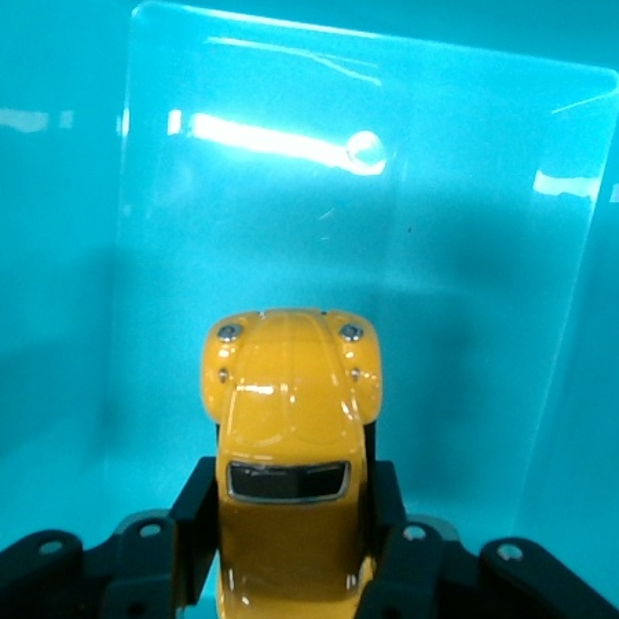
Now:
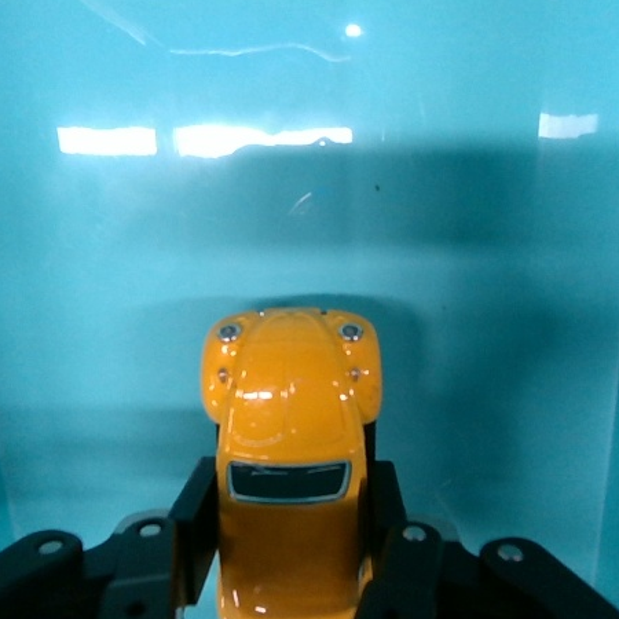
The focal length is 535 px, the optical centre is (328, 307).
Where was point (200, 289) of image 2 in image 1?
[275, 272]
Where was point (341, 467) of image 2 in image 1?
moved
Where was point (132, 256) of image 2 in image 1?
[235, 242]
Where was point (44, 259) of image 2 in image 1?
[174, 233]
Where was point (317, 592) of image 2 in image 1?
moved
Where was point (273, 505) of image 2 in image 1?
moved
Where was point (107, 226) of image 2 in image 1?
[223, 219]
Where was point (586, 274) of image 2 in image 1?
[536, 309]
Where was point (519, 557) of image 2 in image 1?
on the gripper
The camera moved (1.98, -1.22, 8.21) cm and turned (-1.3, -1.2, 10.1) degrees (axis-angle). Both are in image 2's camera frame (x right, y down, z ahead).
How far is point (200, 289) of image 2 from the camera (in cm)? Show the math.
Same point in image 1: (275, 272)
Lens distortion: small
With the camera's turn undone = (275, 272) rotated by (1.3, 1.2, -10.1) degrees = (280, 269)
Parallax in x = 280 - 200 = 80 px
Pixels from centre = 280 - 328 = -48 px
Depth = (focal length * move right - pixels from centre * move ahead) / parallax = (535 * 1.98 - (-48) * 8.21) / 80 = (1059.3 - (-394.08)) / 80 = 1453.38 / 80 = 18.2 cm
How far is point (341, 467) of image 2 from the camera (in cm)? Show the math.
Same point in image 1: it moved, so can't triangulate
Depth: about 13.1 cm
